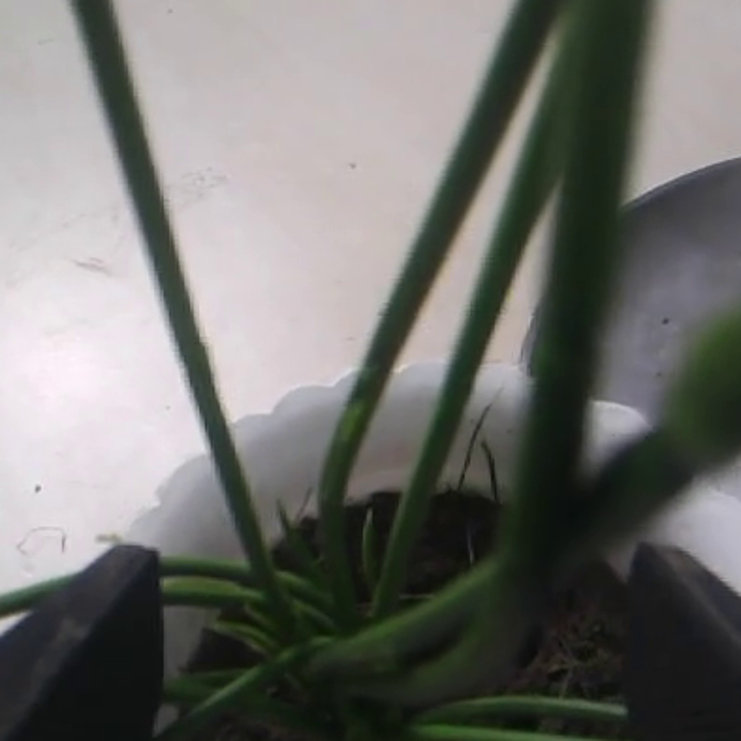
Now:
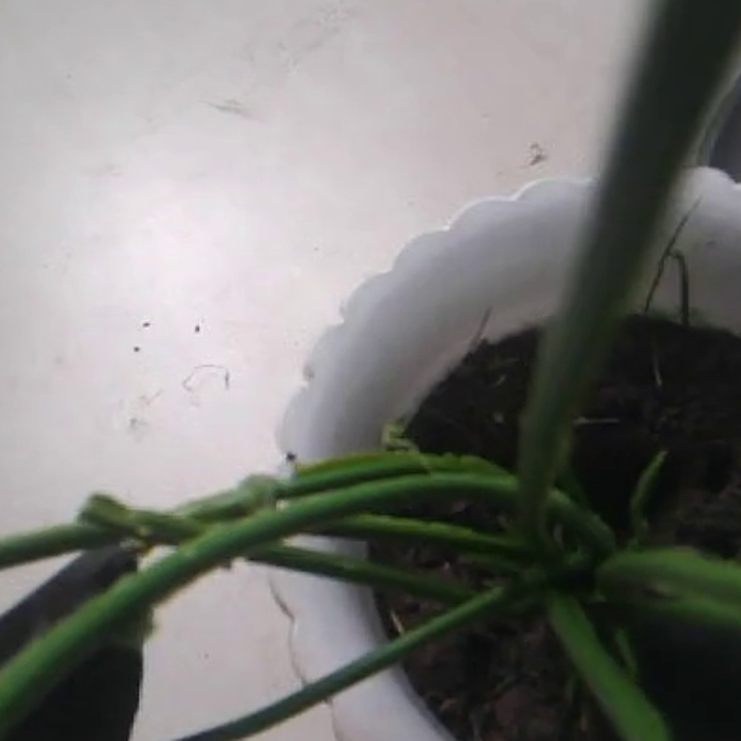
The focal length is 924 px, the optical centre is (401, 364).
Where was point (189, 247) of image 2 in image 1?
[37, 404]
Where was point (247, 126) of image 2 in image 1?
[107, 285]
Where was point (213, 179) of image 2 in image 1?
[68, 336]
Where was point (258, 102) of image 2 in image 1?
[120, 261]
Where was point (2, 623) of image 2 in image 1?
on the gripper
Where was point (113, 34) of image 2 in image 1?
out of view
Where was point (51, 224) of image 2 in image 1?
out of view
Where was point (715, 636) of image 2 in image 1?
on the gripper
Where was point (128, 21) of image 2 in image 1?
out of view
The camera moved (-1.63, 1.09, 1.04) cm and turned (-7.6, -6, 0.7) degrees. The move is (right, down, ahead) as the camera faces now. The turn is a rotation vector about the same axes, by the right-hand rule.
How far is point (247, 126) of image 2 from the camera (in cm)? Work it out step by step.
Same point in image 1: (107, 285)
Lens distortion: small
With the camera's turn undone = (107, 285) rotated by (7.6, 6, -0.7) degrees = (204, 166)
Disparity in x = 204 - 247 = -43 px
Pixels from centre = 204 - 401 = -197 px
Depth = (focal length · move right - pixels from centre · move ahead) / disparity = (924 · (-1.63) - (-197) · 1.04) / (-43) = (-1506.12 - (-204.88)) / (-43) = -1301.24 / (-43) = 30.3 cm
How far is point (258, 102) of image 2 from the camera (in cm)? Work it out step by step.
Same point in image 1: (120, 261)
Lens distortion: small
With the camera's turn undone = (120, 261) rotated by (7.6, 6, -0.7) degrees = (216, 141)
Disparity in x = 216 - 258 = -42 px
Pixels from centre = 216 - 401 = -185 px
Depth = (focal length · move right - pixels from centre · move ahead) / disparity = (924 · (-1.63) - (-185) · 1.04) / (-42) = (-1506.12 - (-192.4)) / (-42) = -1313.72 / (-42) = 31.3 cm
